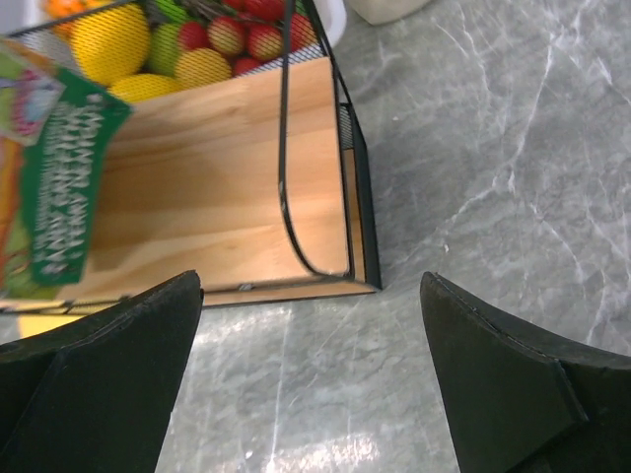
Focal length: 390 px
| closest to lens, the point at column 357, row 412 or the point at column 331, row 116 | point at column 331, row 116 |
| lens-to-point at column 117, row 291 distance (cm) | 27.6 |
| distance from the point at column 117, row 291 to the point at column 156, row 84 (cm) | 24.1 |
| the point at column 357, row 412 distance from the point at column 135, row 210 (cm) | 27.4 |
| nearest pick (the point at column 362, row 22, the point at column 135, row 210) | point at column 135, row 210 |
